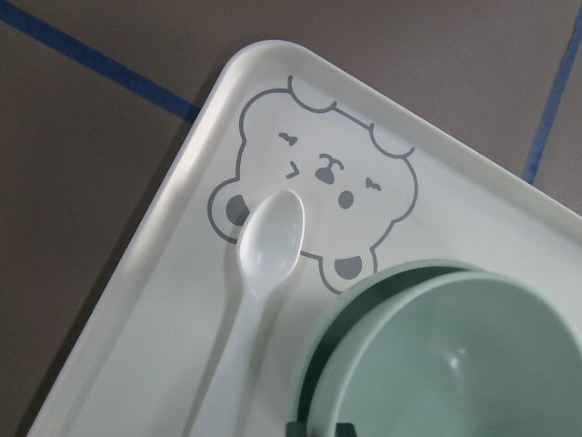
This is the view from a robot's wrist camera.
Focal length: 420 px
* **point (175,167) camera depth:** 20.9 cm
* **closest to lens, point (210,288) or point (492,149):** Point (210,288)
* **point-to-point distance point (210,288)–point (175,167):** 6.3 cm
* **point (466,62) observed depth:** 27.1 cm
